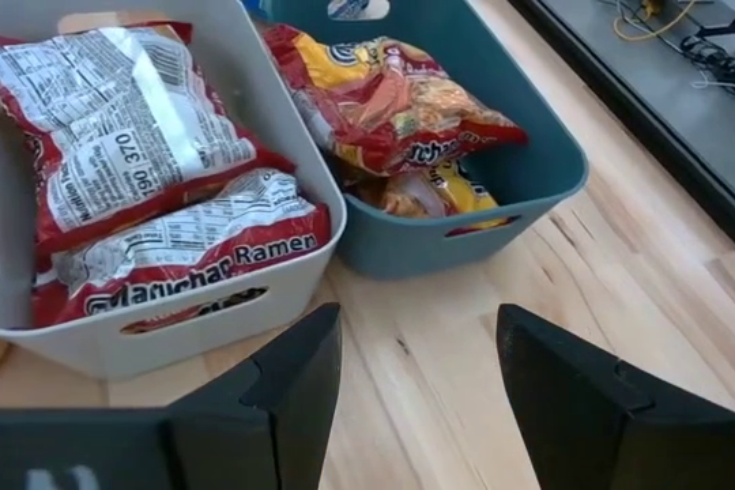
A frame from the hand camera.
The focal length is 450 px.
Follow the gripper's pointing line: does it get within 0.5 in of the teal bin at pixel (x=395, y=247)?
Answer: no
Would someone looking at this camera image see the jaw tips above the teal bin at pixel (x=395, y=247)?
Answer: no
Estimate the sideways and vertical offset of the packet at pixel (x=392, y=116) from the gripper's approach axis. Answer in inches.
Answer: left by 0.2 in, up by 1.6 in
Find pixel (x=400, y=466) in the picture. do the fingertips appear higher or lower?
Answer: higher
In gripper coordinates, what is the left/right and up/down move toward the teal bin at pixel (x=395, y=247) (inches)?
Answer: left by 0.1 in, down by 0.9 in
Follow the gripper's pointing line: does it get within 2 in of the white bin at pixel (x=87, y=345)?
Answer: no
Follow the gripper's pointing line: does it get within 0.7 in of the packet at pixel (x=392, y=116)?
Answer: no
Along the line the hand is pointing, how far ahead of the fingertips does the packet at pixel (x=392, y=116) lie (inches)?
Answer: about 4.5 in
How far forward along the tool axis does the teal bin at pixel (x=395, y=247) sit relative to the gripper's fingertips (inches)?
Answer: about 4.6 in
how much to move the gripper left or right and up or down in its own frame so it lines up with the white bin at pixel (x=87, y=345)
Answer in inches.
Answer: left by 4.9 in, down by 1.5 in
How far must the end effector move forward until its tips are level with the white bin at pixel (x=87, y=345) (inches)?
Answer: about 2.0 in
